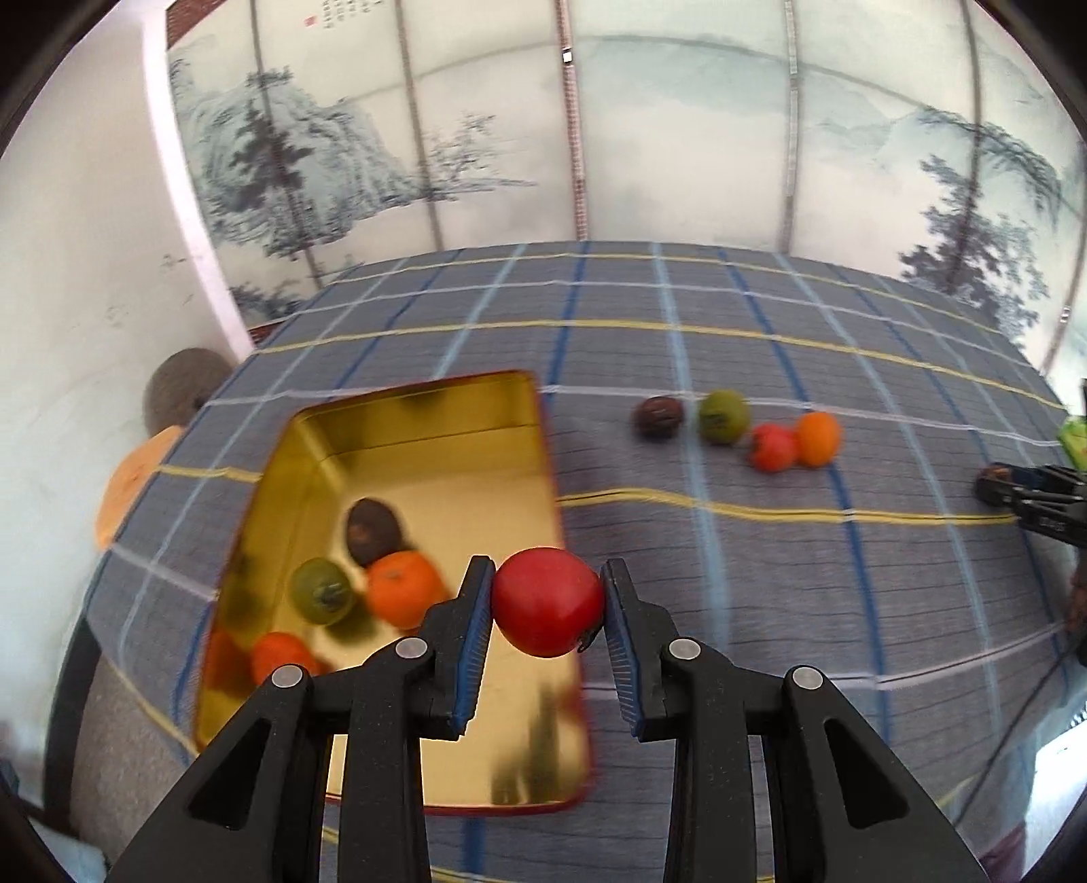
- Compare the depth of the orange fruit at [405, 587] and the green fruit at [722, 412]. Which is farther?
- The green fruit
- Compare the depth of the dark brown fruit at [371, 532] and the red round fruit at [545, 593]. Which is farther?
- The dark brown fruit
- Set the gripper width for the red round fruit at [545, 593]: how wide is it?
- About 2.9 cm
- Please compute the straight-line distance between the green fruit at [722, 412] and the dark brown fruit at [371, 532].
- About 21.9 cm
